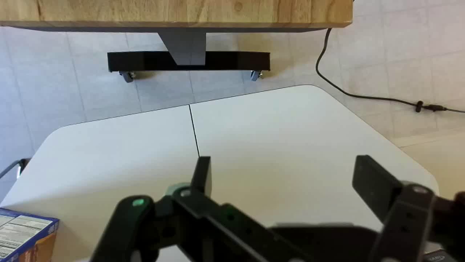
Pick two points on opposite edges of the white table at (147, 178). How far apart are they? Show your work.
Actual size ≈ 70.4 cm
Opposite edges: (7, 193), (402, 151)
Size in the image = √((402 - 7)² + (193 - 151)²) = 397 px
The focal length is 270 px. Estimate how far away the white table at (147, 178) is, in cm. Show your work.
Distance = focal length · actual size / size in the image = 270 · 70.4 / 397 = 47.9 cm
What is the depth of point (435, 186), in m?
0.53
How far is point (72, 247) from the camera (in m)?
0.46
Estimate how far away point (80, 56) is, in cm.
124.4
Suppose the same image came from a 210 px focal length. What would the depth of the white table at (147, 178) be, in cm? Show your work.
Distance = focal length · actual size / size in the image = 210 · 70.4 / 397 = 37.2 cm
